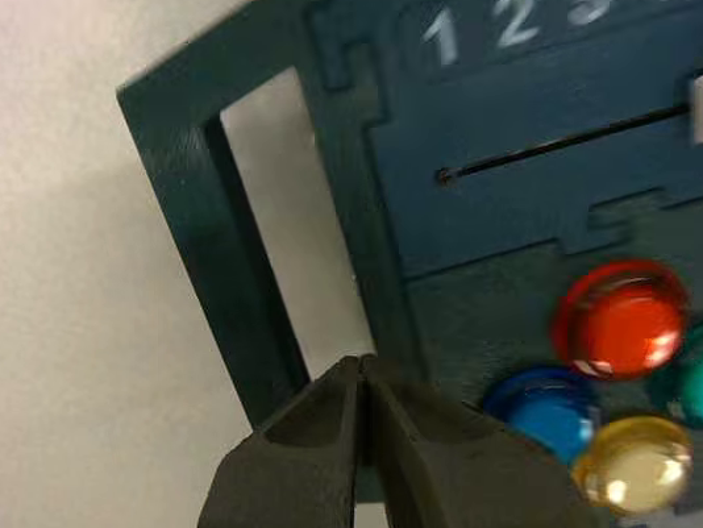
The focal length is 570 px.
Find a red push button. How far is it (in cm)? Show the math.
Pixel: (622, 314)
Edges: (560, 309), (684, 328)
Span in pixels = √((684 - 560)² + (328 - 309)²) = 125 px
Real span ≈ 2.8 cm
Depth = focal length × real span / span in pixels = 570 × 2.8 / 125 = 12.8 cm
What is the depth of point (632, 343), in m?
0.13
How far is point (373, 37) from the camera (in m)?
0.11
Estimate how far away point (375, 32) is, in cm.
11.4
